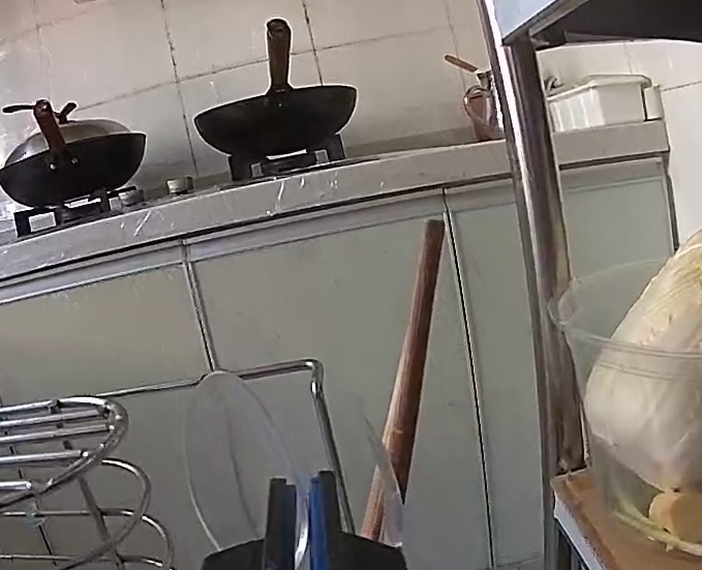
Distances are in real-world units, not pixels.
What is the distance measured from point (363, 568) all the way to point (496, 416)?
3.103ft

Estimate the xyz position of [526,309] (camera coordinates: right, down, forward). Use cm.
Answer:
(27.3, 3.6, 96.6)

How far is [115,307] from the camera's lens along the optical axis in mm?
945

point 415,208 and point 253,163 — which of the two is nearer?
point 415,208

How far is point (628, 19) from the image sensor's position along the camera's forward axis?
1.395 feet

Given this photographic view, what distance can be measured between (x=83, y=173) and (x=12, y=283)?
28.8cm

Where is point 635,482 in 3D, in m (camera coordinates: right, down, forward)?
(0.188, 0.125, 0.375)

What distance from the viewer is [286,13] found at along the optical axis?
1.429 meters

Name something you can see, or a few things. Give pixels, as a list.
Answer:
- clear spoon (234, 455)

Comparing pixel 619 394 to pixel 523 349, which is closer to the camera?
pixel 619 394

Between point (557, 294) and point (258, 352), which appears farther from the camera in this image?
point (258, 352)

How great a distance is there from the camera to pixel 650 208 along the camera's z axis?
37.40 inches

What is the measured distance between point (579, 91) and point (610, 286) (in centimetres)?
64.4

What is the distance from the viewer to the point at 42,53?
4.642ft

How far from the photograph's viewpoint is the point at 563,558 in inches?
20.30

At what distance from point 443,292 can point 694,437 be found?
634 mm

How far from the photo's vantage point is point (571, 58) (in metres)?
1.216

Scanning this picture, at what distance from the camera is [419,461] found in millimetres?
1004
